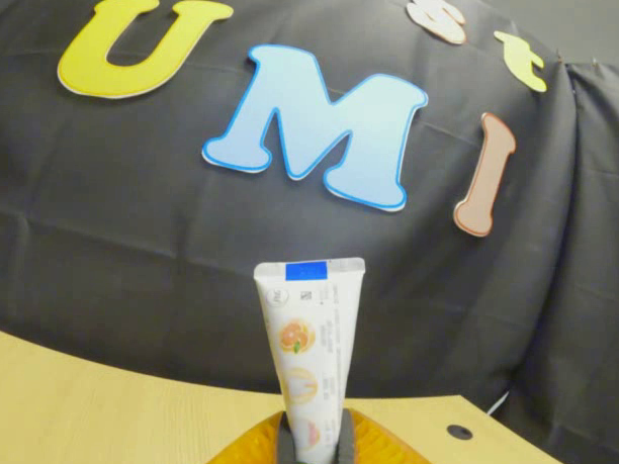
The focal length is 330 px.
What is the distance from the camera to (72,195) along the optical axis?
0.431m

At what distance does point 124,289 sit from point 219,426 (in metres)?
0.285

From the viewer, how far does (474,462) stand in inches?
13.62

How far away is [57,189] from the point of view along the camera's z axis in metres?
0.420

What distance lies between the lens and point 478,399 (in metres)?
0.705

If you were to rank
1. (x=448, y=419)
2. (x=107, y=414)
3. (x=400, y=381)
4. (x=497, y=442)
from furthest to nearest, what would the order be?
(x=400, y=381), (x=448, y=419), (x=497, y=442), (x=107, y=414)

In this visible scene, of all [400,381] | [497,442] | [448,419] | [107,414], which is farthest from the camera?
[400,381]

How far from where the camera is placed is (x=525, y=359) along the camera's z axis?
2.245ft

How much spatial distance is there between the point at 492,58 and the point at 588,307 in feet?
2.731

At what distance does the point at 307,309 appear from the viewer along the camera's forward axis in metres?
0.086

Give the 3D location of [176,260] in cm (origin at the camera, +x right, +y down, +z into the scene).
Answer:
(-21.4, 4.7, 48.8)

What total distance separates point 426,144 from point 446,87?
8.21 inches

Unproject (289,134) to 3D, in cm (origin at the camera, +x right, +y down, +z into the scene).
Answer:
(-3.5, -19.5, 54.6)

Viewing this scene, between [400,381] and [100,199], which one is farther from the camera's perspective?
[400,381]

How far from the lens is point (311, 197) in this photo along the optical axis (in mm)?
561

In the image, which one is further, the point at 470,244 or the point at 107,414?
the point at 470,244

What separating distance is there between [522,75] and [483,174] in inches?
18.86

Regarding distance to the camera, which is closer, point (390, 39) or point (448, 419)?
point (448, 419)

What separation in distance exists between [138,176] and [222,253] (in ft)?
0.669

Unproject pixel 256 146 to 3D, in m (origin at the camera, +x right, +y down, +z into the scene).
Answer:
(-0.090, -0.167, 0.529)

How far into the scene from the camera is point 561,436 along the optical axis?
43.5cm

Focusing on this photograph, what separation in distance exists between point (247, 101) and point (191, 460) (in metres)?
0.607

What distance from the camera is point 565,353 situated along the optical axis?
0.552m
